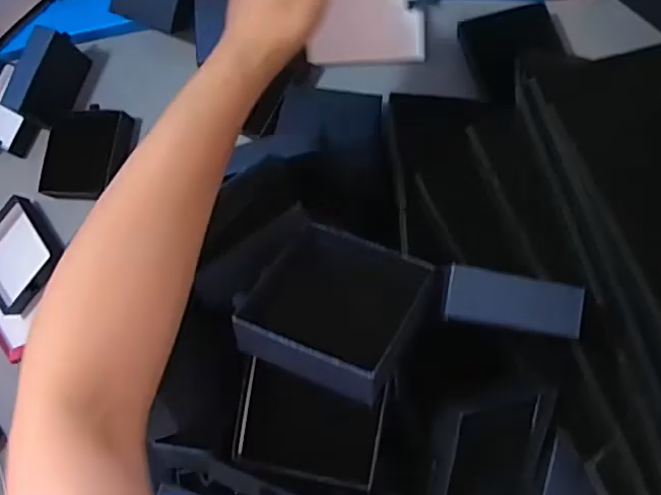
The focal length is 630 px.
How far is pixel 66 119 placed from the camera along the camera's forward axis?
0.609 metres

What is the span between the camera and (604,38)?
0.535m

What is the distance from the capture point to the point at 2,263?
0.601m

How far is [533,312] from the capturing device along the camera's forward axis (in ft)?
1.171

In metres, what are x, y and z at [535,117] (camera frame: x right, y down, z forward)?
(0.149, -0.099, 0.445)

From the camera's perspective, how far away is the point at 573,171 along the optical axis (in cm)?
42.9

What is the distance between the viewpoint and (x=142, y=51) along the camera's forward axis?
647mm

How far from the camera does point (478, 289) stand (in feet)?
1.171

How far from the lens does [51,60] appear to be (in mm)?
598

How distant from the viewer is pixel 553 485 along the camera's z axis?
0.428 meters
